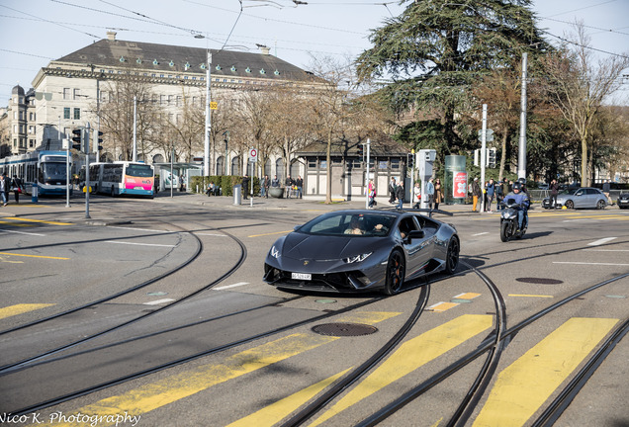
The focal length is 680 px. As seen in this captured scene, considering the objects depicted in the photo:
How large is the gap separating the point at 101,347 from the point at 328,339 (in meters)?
2.24

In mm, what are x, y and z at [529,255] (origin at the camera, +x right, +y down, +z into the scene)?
(4956, 968, 15656)

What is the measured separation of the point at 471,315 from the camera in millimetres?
8359

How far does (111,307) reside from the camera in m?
8.78

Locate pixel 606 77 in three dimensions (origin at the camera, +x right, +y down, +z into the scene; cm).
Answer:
(2052, -955, 4772)

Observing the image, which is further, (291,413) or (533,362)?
(533,362)

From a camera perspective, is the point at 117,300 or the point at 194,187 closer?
the point at 117,300

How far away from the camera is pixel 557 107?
4988cm

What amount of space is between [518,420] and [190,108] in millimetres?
71414

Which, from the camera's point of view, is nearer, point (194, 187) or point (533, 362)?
point (533, 362)

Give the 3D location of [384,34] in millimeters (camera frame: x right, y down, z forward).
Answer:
(4592, -11821, 44750)

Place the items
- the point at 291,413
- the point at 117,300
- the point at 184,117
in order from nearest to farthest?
the point at 291,413 < the point at 117,300 < the point at 184,117

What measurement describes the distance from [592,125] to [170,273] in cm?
4912

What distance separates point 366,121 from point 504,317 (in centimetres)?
3726

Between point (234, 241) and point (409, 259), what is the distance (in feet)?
27.3

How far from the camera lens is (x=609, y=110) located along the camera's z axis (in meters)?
62.3

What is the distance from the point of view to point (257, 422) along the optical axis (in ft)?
14.5

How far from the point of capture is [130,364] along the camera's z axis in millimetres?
5887

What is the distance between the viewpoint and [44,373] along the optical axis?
559cm

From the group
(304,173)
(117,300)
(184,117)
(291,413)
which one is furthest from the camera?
(184,117)

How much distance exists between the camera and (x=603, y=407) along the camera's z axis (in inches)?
190

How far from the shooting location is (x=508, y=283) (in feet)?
36.9

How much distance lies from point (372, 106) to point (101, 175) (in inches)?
902
